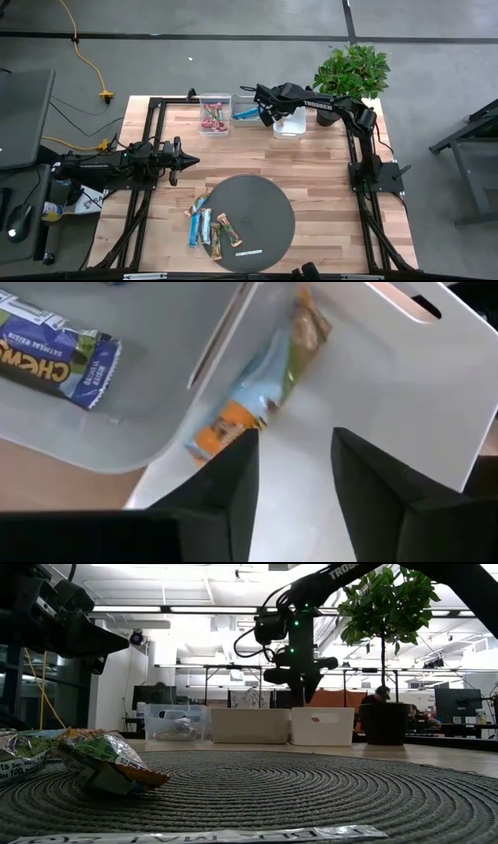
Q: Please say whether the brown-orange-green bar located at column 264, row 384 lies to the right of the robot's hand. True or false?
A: False.
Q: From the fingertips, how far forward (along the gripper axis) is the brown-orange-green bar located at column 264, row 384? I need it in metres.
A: 0.074 m.
